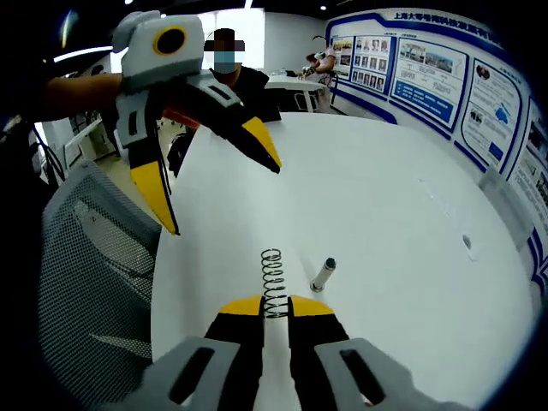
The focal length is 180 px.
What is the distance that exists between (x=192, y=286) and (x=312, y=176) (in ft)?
0.914

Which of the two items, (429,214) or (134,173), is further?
(429,214)

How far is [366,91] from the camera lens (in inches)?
93.17

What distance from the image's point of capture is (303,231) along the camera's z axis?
252 mm

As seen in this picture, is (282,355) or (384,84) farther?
(384,84)

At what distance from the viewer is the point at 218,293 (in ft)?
0.608

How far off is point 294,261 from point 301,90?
212.6cm

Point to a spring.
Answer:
[272,283]

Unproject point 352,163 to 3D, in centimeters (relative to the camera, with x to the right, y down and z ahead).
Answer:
(17.7, -11.3, 38.9)

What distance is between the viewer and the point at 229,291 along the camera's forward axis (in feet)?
0.616

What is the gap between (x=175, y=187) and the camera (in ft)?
1.023

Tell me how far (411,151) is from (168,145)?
110.89 inches

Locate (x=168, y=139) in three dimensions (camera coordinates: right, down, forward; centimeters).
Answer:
(-175.8, -117.6, 236.7)

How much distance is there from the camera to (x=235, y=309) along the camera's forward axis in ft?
0.266

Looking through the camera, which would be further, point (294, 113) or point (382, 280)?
point (294, 113)

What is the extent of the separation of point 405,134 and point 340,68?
11.603ft

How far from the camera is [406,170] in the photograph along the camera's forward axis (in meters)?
0.399

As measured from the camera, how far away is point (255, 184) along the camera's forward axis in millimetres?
319
